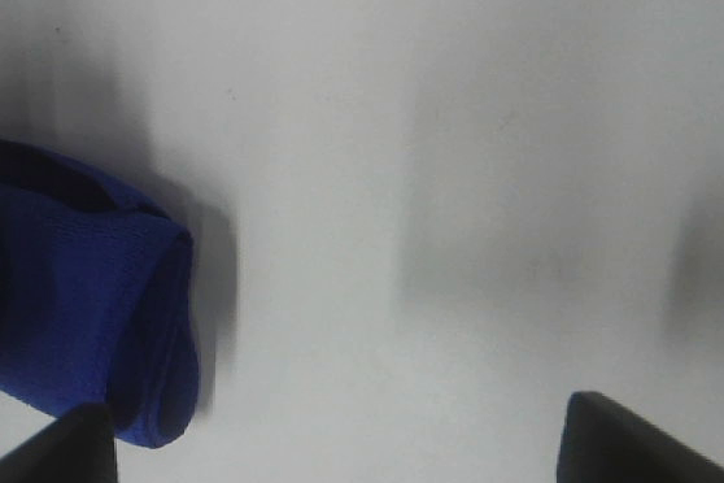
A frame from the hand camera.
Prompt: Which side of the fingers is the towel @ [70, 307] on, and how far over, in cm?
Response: left 7.5 centimetres

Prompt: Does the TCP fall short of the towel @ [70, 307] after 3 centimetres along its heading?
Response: yes

